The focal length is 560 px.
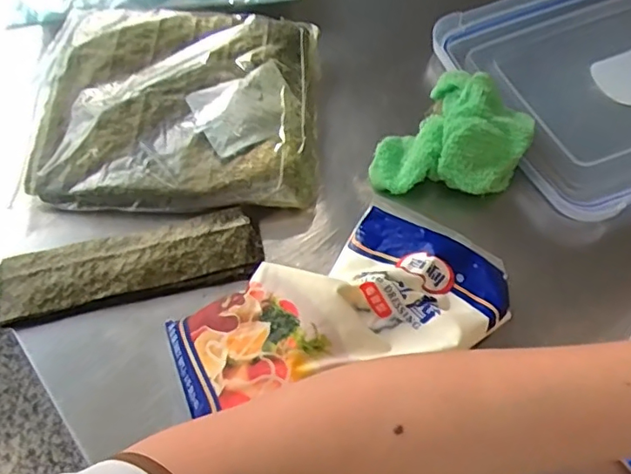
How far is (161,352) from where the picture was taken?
403mm

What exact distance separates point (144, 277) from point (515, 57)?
0.396 meters

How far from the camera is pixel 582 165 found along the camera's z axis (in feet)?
1.535

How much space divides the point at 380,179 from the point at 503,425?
10.71 inches

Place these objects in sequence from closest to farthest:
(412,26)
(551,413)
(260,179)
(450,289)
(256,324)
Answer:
(551,413)
(256,324)
(450,289)
(260,179)
(412,26)

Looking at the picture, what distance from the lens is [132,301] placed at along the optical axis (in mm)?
427

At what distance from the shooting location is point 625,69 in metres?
0.526

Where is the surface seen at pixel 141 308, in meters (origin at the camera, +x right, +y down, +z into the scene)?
(-0.129, 0.053, 0.418)

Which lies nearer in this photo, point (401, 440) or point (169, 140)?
point (401, 440)

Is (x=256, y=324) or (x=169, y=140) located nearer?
(x=256, y=324)

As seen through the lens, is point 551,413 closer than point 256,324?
Yes

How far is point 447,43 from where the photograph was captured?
542 millimetres

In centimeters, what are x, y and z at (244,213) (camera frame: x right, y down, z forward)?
(-5.6, -1.9, 44.6)

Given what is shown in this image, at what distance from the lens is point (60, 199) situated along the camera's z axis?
46.7 cm

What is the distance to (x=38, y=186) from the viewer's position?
48.8 cm

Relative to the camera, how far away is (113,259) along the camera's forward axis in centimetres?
43.2

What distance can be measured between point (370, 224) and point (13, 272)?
0.284 metres

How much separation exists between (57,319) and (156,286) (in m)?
0.085

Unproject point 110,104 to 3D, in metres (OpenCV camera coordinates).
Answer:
(-0.177, -0.115, 0.489)

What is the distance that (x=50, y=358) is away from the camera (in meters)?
0.401

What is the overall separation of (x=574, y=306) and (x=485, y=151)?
0.134 metres

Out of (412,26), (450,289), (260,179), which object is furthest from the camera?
(412,26)

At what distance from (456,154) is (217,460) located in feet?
1.001
